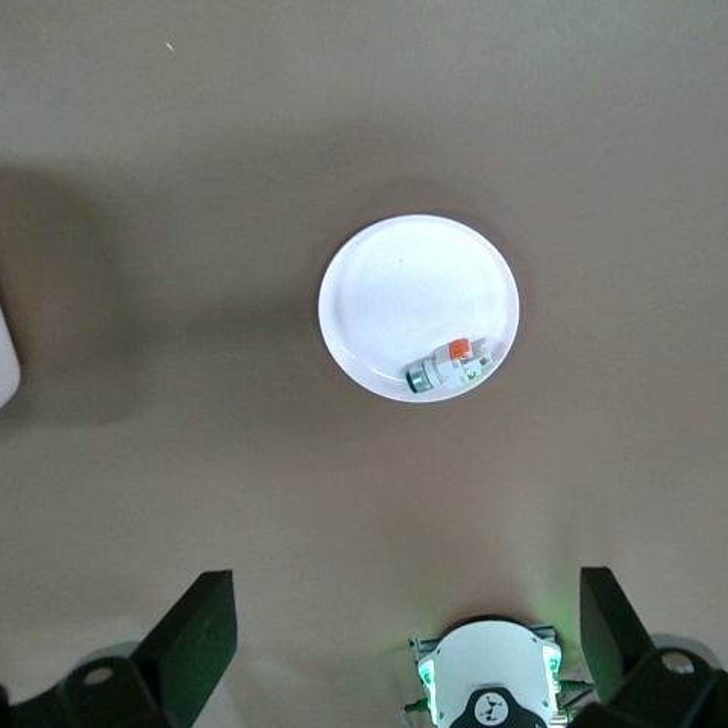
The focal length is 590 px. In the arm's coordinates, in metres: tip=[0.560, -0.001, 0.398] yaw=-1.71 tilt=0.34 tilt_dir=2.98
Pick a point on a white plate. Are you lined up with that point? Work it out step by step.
White plate: at (417, 281)
Spot straight below the gripper: (430, 237)
Gap right in the picture ≈ -0.012 m
Gap up in the picture ≈ -0.041 m
Picture right, in the arm's axes = (cos(yaw), sin(yaw)) = (cos(-1.71), sin(-1.71)) = (-0.139, -0.990)
Picture up, in the arm's axes = (-sin(yaw), cos(yaw)) = (0.990, -0.139)
Move = gap right × picture right + gap up × picture up = -0.012 × (-0.139, -0.990) + (-0.041) × (0.990, -0.139) = (-0.039, 0.018) m
Goal = tip + move = (0.560, -0.001) + (-0.039, 0.018) = (0.521, 0.017) m
Length of the move = √((-0.039)² + 0.018²) = 0.043 m
Lined up (within 0.02 m)? 0.043 ≥ 0.02, so no
